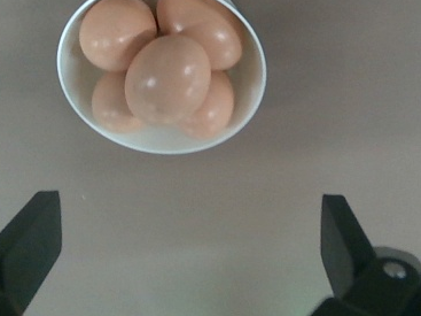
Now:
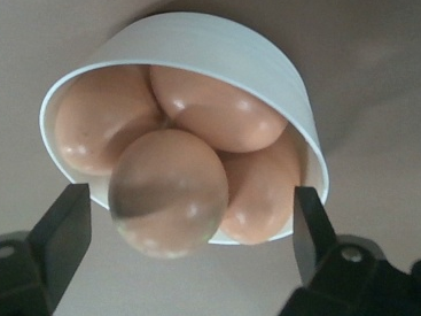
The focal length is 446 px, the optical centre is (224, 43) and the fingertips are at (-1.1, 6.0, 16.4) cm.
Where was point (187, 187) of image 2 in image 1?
[190, 73]
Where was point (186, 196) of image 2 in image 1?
[188, 79]
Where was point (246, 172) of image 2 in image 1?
[213, 82]
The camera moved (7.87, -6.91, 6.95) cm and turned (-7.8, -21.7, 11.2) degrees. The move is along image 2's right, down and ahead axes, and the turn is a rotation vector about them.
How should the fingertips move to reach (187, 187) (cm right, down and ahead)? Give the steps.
Match in image 1: (190, 73)
Lens distortion: small
Corrected for the turn = (190, 73) rotated by (7.8, 21.7, -11.2) degrees = (363, 1)
Disparity in y = 1 - 187 = -186 px
Pixels from centre = 1 - 43 = -42 px
Depth = (focal length · move down - pixels from centre · move ahead) / disparity = (446 · (-6.91) - (-42) · 6.95) / (-186) = (-3081.86 - (-291.9)) / (-186) = -2789.96 / (-186) = 15.0 cm
Right of the camera = (x - centre x) · depth / focal length = (187 - 224) · 15.0 / 446 = -1.2 cm
Down from the camera = (y - centre y) · depth / focal length = (187 - 43) · 15.0 / 446 = 4.8 cm
From the fingertips = (right, down, depth) - fingertips = (-1.2, 4.8, 15.0) - (-1.1, 6.0, 16.4) = (-0.1, -1.2, -1.4) cm
Between the fingers? maybe
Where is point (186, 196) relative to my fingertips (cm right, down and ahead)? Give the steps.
Match in image 1: (188, 79)
Lens distortion: small
Corrected for the turn = (188, 79) rotated by (7.8, 21.7, -11.2) degrees = (362, 7)
Disparity in y = 7 - 196 = -189 px
Pixels from centre = 7 - 43 = -36 px
Depth = (focal length · move down - pixels from centre · move ahead) / disparity = (446 · (-6.91) - (-36) · 6.95) / (-189) = (-3081.86 - (-250.2)) / (-189) = -2831.66 / (-189) = 15.0 cm
Right of the camera = (x - centre x) · depth / focal length = (186 - 224) · 15.0 / 446 = -1.3 cm
Down from the camera = (y - centre y) · depth / focal length = (196 - 43) · 15.0 / 446 = 5.1 cm
From the fingertips = (right, down, depth) - fingertips = (-1.3, 5.1, 15.0) - (-1.1, 6.0, 16.4) = (-0.2, -0.9, -1.4) cm
Between the fingers? yes
